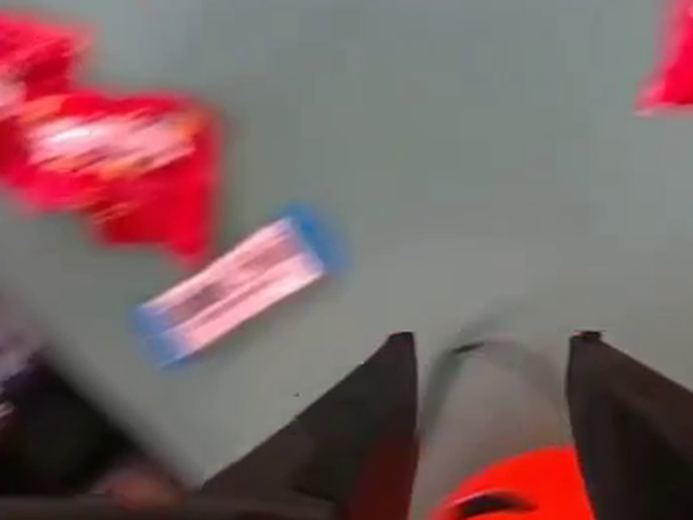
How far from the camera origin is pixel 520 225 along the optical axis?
274mm

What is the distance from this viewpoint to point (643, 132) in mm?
253

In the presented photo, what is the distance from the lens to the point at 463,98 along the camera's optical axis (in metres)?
0.263

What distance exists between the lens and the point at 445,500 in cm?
32.2

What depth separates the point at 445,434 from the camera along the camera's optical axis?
0.311 meters

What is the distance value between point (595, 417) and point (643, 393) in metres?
0.011

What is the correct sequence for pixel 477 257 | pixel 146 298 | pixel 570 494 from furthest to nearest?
pixel 146 298
pixel 477 257
pixel 570 494

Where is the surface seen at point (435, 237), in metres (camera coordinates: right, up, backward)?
(0.039, 0.010, -0.283)

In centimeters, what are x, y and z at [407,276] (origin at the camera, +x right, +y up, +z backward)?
(2.8, -0.7, -29.1)

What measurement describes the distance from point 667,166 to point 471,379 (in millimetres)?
128

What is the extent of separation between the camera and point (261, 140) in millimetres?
285

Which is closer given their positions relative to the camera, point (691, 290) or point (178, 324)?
point (691, 290)

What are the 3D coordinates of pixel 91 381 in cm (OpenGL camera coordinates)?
(-12.2, -5.9, -33.6)

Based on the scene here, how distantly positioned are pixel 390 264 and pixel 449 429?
87mm

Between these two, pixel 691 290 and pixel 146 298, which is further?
pixel 146 298

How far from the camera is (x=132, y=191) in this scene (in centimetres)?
29.3

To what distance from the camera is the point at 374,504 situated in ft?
0.232

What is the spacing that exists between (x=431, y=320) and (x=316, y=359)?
58mm

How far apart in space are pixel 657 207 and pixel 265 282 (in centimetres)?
17.3

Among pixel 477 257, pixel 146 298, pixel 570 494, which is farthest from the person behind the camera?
pixel 146 298

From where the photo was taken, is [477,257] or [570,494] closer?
[570,494]

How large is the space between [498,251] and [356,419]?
0.707 ft

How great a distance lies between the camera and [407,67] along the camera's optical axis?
0.264m
